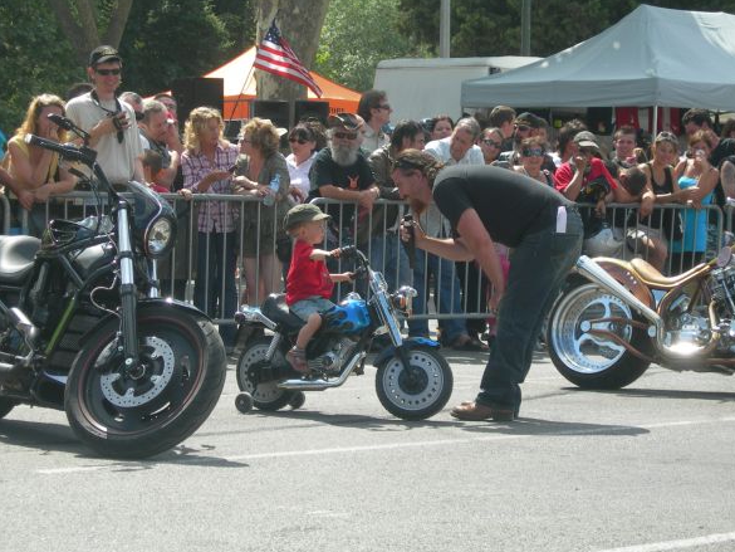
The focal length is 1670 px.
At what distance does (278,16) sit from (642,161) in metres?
7.24

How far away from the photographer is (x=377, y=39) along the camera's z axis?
74.6 meters

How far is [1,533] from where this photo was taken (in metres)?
6.11

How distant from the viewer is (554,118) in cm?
2513

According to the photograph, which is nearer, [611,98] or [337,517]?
[337,517]

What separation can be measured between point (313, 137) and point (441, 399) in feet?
17.4

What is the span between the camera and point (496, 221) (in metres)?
9.45

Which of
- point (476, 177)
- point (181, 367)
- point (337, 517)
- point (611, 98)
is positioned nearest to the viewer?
point (337, 517)

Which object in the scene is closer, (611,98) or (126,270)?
(126,270)

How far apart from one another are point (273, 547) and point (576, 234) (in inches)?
161

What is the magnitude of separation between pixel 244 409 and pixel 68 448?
1639 millimetres

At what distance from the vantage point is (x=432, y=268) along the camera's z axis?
13.9 metres

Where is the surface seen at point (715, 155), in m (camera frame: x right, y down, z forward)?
(3.46, -1.20, 16.64)

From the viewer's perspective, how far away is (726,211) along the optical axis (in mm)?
15178

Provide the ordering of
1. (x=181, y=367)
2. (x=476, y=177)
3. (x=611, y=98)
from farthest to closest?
(x=611, y=98) → (x=476, y=177) → (x=181, y=367)

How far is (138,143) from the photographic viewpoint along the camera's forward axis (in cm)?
1164

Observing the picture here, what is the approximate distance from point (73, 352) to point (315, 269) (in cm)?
193

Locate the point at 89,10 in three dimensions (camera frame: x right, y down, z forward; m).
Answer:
(-5.04, -4.81, 30.33)

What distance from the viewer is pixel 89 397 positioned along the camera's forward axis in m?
7.85

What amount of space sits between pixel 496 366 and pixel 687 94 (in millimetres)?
11271

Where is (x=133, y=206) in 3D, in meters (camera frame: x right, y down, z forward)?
(-1.12, -0.33, 8.00)

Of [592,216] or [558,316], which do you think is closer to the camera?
[558,316]

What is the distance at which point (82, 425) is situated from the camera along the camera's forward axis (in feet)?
25.4
